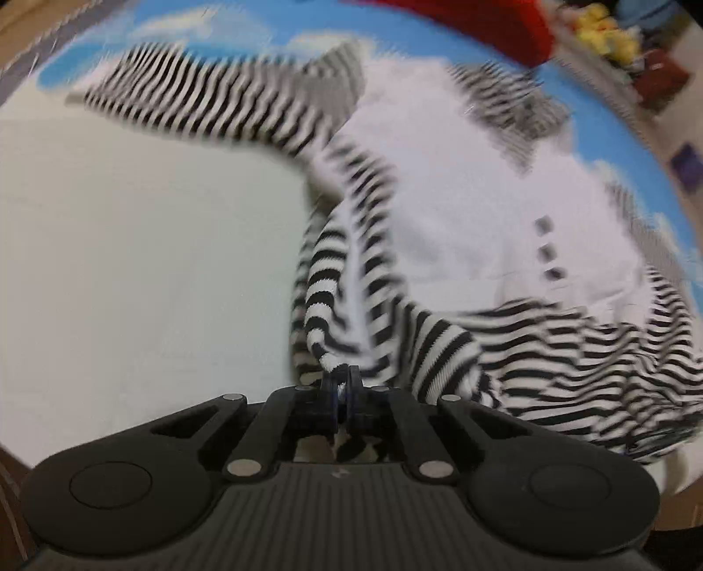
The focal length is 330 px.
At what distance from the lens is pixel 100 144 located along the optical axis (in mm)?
227

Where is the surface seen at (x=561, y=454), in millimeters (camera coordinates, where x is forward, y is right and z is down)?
(56, 50, 37)

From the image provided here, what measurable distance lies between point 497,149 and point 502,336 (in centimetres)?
24.9

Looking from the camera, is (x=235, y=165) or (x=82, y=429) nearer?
(x=82, y=429)

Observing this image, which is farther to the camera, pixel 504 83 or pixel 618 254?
pixel 504 83

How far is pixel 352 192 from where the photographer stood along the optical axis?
0.813ft

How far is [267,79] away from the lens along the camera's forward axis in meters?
0.30

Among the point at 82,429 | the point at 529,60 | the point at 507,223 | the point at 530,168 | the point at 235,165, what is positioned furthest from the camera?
the point at 529,60

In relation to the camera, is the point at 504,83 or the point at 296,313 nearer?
the point at 296,313

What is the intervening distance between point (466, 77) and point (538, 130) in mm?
141

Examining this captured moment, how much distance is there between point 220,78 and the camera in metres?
0.29

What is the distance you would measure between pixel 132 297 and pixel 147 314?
1.8 centimetres

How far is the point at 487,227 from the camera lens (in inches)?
10.89

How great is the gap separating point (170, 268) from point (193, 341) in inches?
2.17

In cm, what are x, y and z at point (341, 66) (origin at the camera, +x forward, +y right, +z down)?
(34.1, -0.2, -28.9)

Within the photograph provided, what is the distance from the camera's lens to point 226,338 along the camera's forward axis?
0.19 meters

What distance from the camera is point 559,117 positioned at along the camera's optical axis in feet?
1.34

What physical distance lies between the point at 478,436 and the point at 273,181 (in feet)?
0.77

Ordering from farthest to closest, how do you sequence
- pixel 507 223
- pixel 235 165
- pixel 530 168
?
pixel 530 168, pixel 507 223, pixel 235 165

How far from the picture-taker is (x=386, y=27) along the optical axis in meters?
0.44

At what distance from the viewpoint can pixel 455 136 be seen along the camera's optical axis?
0.33 m

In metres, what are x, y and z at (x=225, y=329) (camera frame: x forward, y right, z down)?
(0.196, -0.074, 0.021)

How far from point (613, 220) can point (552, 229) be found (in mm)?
195
